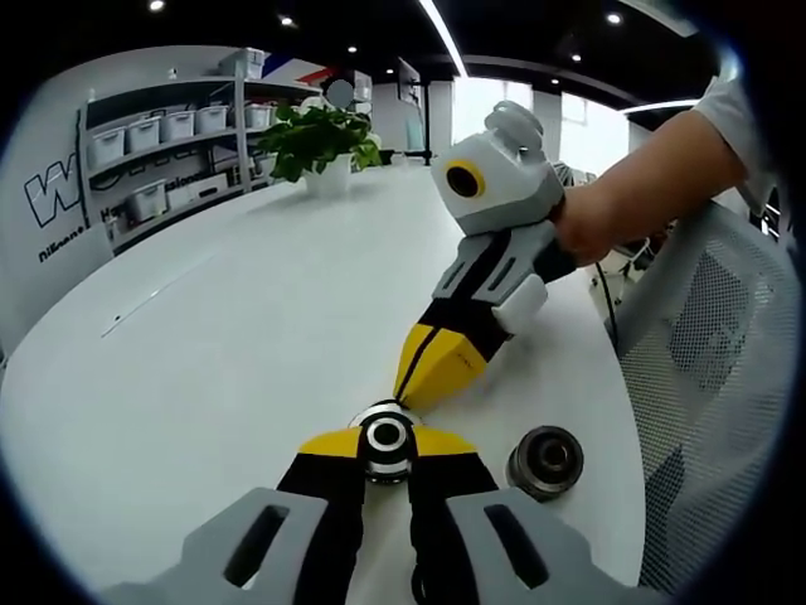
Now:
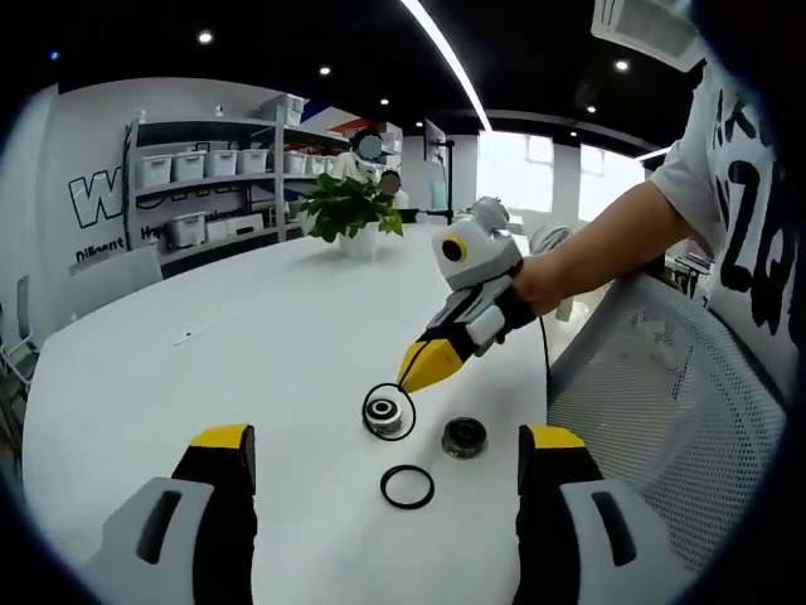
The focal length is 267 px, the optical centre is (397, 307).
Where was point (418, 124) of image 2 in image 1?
[389, 71]
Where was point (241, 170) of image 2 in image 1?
[199, 130]
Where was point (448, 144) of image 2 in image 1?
[424, 83]
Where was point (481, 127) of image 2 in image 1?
[456, 74]
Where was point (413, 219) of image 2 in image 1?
[388, 161]
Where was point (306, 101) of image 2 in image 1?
[267, 55]
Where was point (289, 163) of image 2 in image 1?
[251, 117]
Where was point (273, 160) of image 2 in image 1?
[234, 116]
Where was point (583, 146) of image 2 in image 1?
[565, 95]
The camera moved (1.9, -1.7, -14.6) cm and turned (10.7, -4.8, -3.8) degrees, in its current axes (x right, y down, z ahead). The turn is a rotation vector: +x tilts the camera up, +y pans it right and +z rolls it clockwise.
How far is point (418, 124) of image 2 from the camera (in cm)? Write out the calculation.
Same point in image 1: (389, 71)
Lens distortion: too large to triangulate
Depth: about 453.1 cm
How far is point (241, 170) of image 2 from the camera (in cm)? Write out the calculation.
Same point in image 1: (199, 130)
Lens distortion: too large to triangulate
Depth: about 181.2 cm
